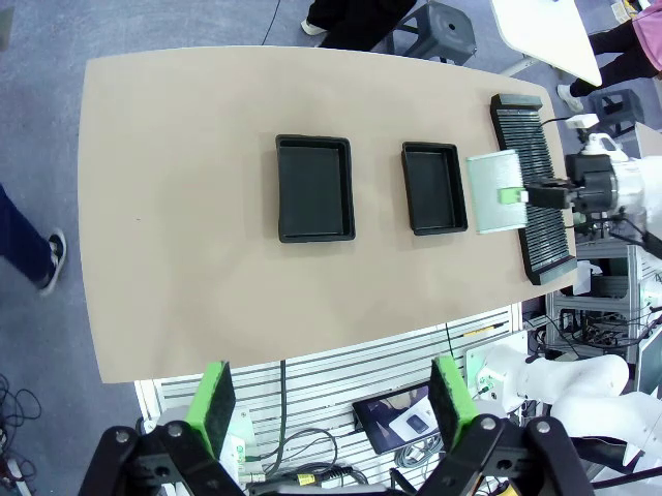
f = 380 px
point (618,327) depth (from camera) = 1.853 m
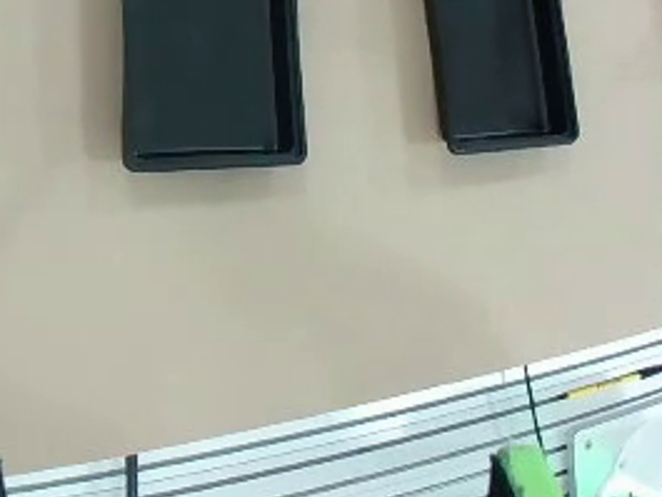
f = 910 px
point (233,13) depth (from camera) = 0.665 m
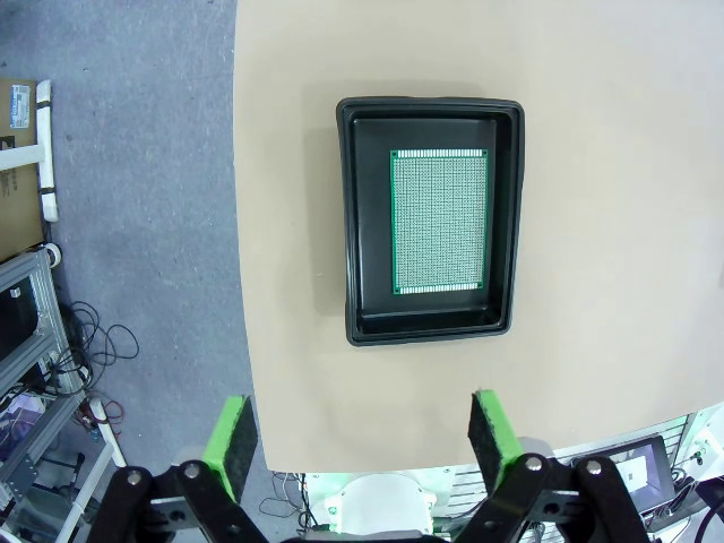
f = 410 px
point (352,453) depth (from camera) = 0.407 m
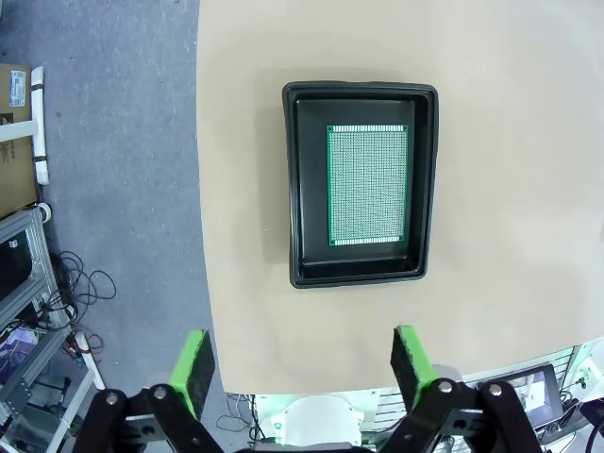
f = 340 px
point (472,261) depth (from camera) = 0.366 m
